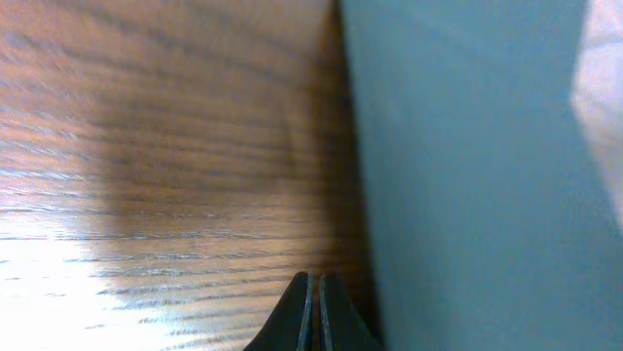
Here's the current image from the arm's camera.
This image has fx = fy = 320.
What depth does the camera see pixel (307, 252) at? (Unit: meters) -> 0.138 m
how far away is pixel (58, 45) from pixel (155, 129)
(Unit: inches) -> 1.3 in
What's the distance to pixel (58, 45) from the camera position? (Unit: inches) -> 3.6 in
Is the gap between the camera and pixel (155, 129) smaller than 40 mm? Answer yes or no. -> no
